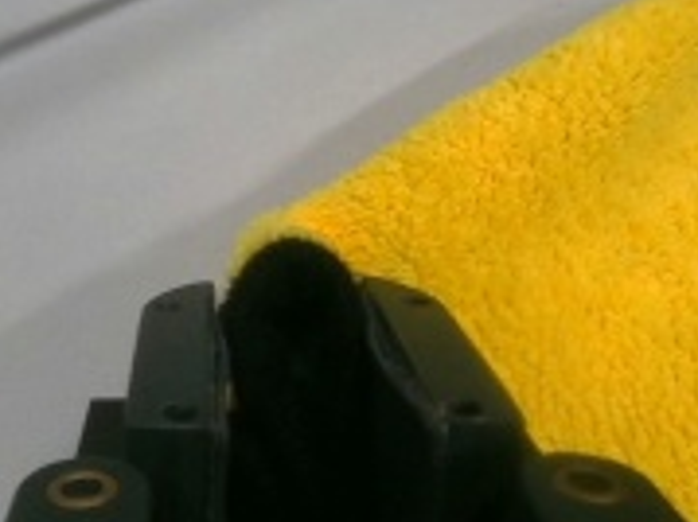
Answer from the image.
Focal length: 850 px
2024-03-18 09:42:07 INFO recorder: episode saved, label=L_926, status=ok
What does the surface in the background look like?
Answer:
Smooth, plain and light grey
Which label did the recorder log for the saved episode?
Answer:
L_926
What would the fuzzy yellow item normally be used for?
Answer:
Wiping or drying things
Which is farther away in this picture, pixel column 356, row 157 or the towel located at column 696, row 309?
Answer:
Looks like pixel column 356, row 157.
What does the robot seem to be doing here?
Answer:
Gripping a fluffy yellow towel
